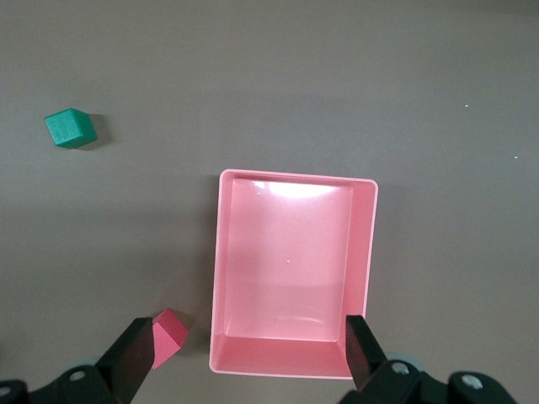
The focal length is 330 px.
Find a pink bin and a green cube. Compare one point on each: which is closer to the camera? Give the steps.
Pink bin: pixel (295, 231), depth ≈ 59.2 cm
Green cube: pixel (70, 126), depth ≈ 52.2 cm
Depths: 52.2 < 59.2
Answer: green cube
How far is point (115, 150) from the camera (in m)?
0.574
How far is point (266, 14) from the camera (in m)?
0.561
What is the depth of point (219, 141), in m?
0.577
